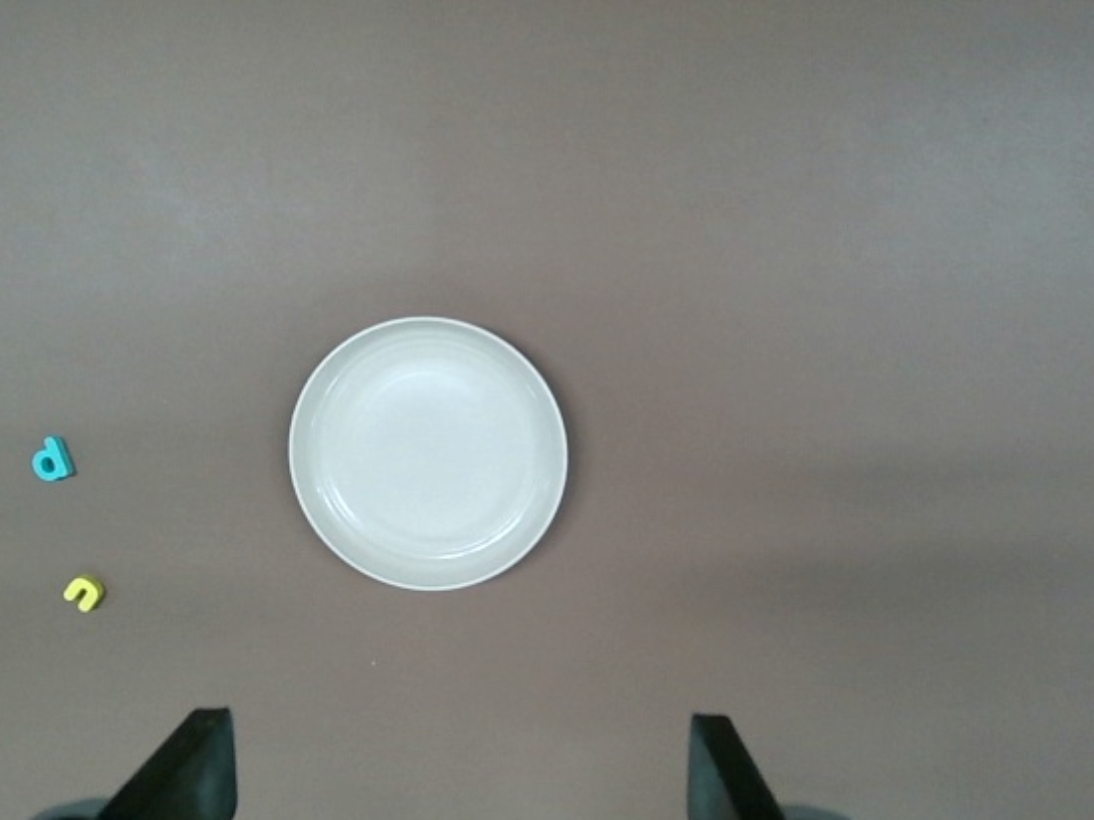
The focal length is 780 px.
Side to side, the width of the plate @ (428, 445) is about 0.198 m.
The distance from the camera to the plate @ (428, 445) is 0.565 m.
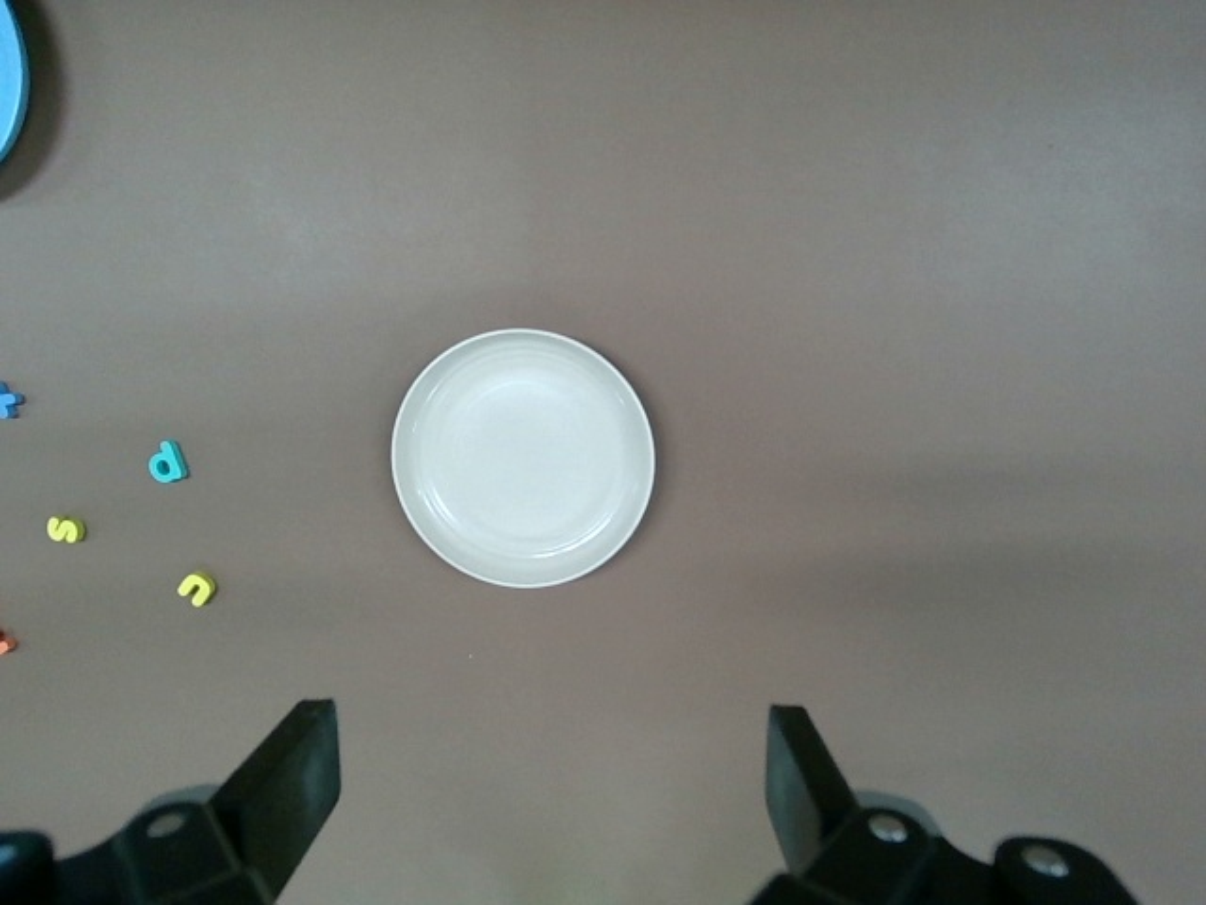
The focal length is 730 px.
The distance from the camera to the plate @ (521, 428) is 0.561 m.
